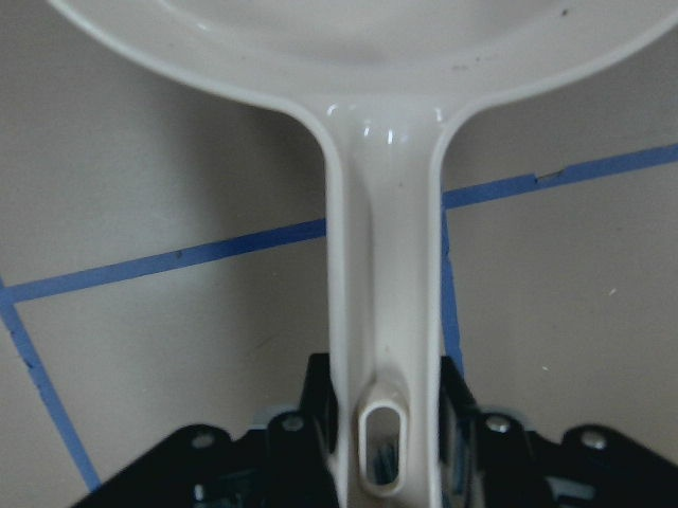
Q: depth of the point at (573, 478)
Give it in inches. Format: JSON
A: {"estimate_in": 3.7}
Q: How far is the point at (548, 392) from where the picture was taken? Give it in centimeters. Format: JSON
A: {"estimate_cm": 30.0}
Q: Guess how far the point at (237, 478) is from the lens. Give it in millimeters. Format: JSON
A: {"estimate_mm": 95}
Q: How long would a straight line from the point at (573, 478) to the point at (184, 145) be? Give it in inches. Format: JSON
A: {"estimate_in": 8.3}
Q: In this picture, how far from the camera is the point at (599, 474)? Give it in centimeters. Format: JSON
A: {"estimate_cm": 9.3}
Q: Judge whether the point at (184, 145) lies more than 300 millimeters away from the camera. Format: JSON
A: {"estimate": false}
